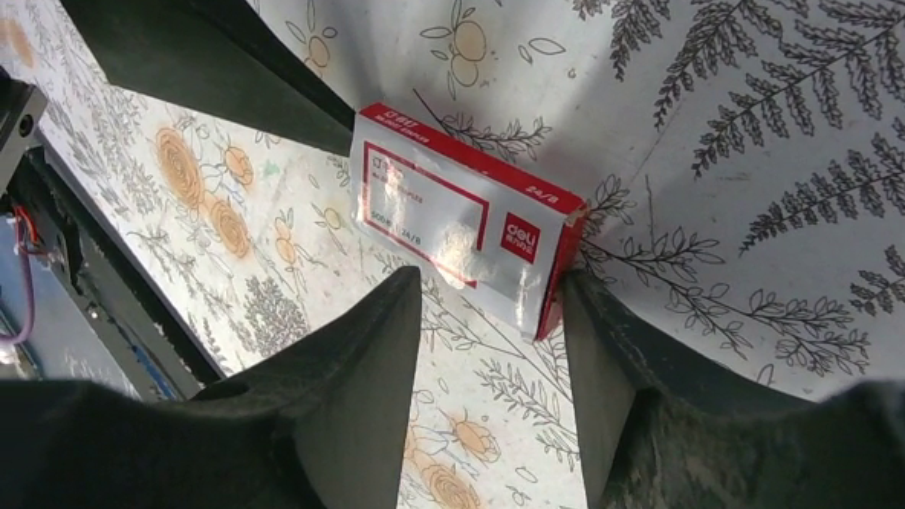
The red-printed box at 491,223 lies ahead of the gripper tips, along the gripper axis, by 7 mm.
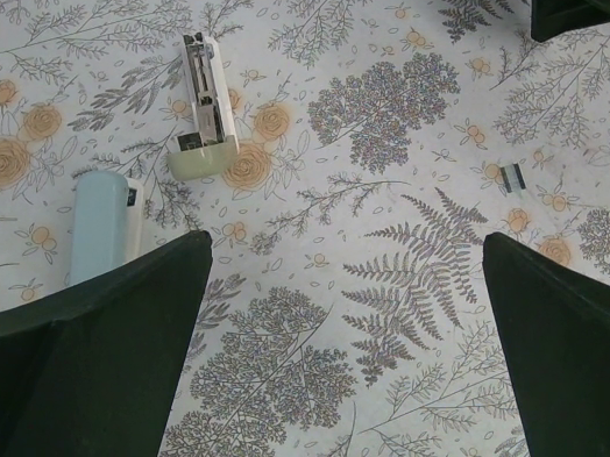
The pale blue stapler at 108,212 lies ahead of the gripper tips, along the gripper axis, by 106 mm.
